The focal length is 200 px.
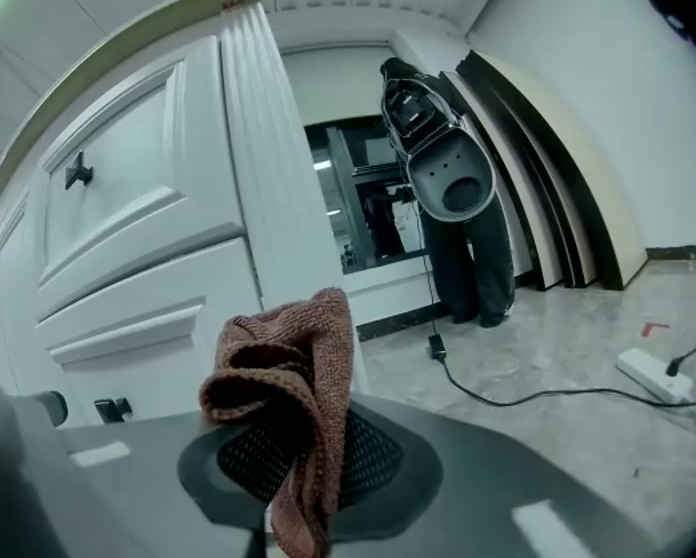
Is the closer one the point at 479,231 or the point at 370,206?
the point at 479,231

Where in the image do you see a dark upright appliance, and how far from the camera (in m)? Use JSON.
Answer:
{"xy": [451, 183], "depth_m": 0.794}

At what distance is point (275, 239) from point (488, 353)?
2.743 feet

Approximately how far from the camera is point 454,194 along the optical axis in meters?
0.785

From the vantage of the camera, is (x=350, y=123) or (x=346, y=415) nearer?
(x=346, y=415)

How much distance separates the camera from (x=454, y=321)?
1027 mm

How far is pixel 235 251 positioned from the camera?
103mm

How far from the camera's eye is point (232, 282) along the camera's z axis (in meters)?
0.102

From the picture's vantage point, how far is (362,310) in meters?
1.173

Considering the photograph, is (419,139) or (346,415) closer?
(346,415)

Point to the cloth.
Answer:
(291, 397)

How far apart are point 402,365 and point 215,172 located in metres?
0.843

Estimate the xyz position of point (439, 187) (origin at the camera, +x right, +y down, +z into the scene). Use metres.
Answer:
(0.407, -0.402, 0.830)

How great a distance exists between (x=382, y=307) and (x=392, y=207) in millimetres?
823

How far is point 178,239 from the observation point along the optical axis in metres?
0.096

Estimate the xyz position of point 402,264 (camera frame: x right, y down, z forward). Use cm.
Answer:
(33.0, -8.7, 122.4)

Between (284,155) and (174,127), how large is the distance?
0.316 feet

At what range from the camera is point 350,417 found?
3.16 inches

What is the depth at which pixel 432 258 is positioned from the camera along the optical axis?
1065mm
